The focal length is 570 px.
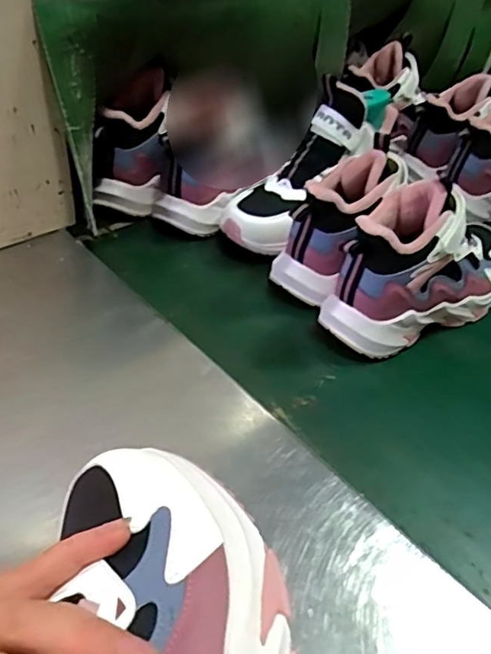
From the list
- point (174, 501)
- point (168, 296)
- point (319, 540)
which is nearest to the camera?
point (174, 501)

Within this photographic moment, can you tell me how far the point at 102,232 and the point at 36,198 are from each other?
9.5 centimetres

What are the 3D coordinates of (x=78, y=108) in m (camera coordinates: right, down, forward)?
(-0.149, -0.195, 0.506)

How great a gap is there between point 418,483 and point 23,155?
0.43 metres

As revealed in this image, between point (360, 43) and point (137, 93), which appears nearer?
point (137, 93)

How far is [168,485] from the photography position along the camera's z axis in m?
0.26

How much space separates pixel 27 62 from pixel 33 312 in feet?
0.67

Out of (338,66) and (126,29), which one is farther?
(338,66)

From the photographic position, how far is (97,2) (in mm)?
482

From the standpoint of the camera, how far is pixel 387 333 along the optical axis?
503 mm

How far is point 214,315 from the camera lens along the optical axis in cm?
54.5

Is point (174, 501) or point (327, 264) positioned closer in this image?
point (174, 501)

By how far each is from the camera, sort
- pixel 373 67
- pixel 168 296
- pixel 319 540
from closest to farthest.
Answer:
pixel 319 540, pixel 168 296, pixel 373 67

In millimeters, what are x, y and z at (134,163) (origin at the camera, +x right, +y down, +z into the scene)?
(-120, -177, 615)

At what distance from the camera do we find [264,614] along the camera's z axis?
0.22 metres

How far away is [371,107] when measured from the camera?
62.8cm

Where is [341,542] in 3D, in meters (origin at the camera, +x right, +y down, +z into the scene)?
(0.058, 0.129, 0.344)

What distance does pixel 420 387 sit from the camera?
499 millimetres

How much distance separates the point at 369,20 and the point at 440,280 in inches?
18.49

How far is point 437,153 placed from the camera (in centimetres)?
74.7

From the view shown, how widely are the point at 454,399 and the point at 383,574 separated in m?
0.20

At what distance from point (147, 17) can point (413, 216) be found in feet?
1.01

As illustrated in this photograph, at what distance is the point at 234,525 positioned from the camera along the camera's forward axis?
0.25 m
